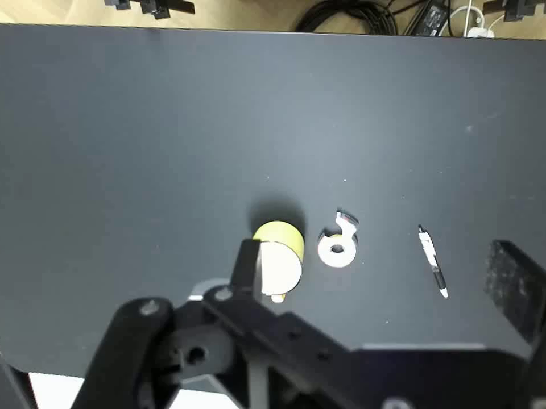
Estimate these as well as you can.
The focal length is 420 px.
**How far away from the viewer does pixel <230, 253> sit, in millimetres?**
729 millimetres

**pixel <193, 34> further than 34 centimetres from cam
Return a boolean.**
true

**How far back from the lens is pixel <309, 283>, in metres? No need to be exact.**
0.73 metres

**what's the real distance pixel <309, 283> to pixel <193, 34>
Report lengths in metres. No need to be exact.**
0.44 metres

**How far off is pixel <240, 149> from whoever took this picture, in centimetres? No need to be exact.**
65 centimetres

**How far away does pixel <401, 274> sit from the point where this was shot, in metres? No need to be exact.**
0.70 metres

